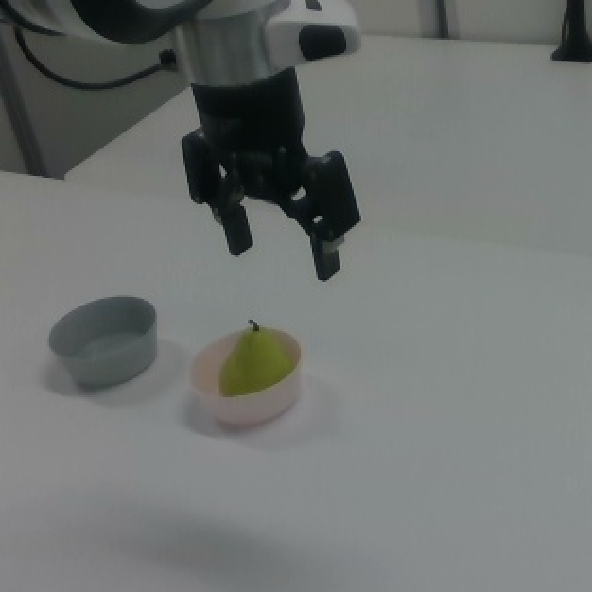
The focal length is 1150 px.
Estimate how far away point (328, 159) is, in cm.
82.1
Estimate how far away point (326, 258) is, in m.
0.866
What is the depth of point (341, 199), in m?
0.833
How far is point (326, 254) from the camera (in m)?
0.863
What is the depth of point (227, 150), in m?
0.818
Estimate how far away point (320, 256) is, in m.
0.864
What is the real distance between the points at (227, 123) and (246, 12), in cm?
8.4
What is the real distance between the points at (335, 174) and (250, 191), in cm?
8.1
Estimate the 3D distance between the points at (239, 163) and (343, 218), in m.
0.090
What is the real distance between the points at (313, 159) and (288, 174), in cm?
2.2
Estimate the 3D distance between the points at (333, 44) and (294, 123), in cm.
6.8
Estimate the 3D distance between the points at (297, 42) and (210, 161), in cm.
15.0
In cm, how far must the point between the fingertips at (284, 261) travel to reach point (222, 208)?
6.4
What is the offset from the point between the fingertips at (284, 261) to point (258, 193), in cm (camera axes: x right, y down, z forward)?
-1.5, -5.0, -4.3
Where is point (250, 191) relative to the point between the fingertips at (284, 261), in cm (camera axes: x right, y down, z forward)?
-2.1, -5.2, -3.9
